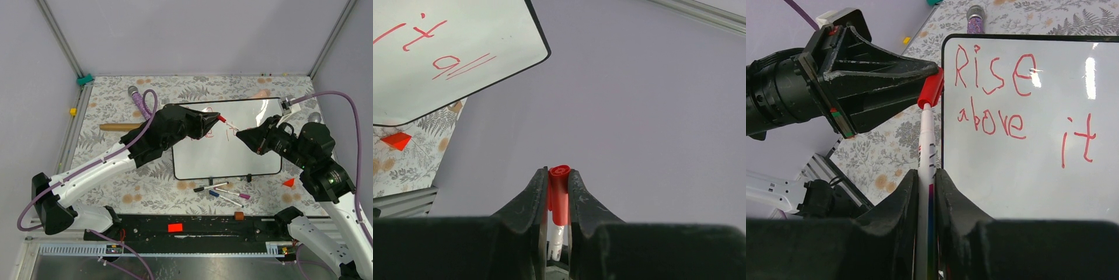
what is distance between the spot at pixel (988, 150) and the spot at pixel (1024, 50)
[cm] No need to be exact.
Answer: approx. 15 cm
How do the spot at pixel (1026, 162) and the white marker at (926, 134) compare, which is closer to the camera?
Answer: the white marker at (926, 134)
What's the z-distance of the spot at pixel (897, 39) from the camera? [cm] No need to be exact.
Answer: approx. 92 cm
Please identify which of the spot at pixel (965, 42) and the spot at pixel (1024, 50) is nearest the camera.
Answer: the spot at pixel (1024, 50)
Is the spot at pixel (803, 135) at a shallower depth than the spot at pixel (996, 105)?
Answer: no
In this photo, does the spot at pixel (988, 150) lie less than 80 cm from the point the shot was taken from?
Answer: yes
